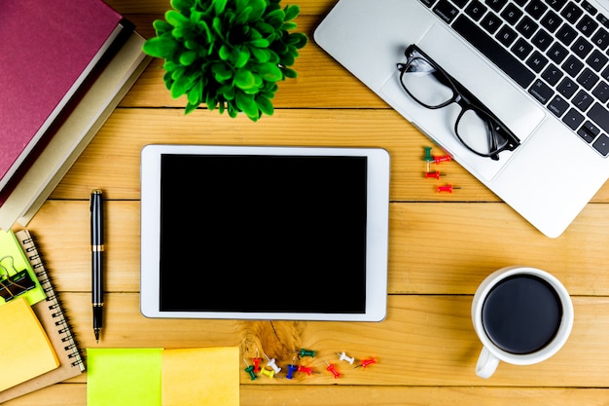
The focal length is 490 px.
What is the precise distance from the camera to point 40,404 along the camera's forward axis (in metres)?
0.73

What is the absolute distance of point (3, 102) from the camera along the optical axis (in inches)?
23.6

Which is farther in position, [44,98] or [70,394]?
[70,394]

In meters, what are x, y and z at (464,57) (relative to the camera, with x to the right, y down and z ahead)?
(0.22, -0.20, 0.68)

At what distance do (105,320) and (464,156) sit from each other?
57cm

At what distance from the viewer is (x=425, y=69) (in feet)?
2.22

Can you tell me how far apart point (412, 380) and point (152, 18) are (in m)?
0.65

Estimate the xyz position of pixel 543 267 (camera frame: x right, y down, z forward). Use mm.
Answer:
(350, 94, 722)

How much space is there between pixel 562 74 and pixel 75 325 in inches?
30.7

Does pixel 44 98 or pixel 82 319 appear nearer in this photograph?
pixel 44 98

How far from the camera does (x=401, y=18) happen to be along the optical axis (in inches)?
26.7

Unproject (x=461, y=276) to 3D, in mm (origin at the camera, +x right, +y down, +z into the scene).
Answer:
(233, 109, 729)

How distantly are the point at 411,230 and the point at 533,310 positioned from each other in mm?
196

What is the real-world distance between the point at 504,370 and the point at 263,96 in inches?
21.0

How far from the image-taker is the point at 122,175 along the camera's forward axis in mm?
726

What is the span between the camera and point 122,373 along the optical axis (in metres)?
0.72

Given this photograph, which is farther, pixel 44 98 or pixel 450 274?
pixel 450 274

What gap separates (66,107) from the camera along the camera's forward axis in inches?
25.9

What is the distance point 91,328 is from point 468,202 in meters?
0.59

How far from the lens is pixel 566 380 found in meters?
0.73

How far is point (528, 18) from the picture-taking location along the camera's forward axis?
0.67 m
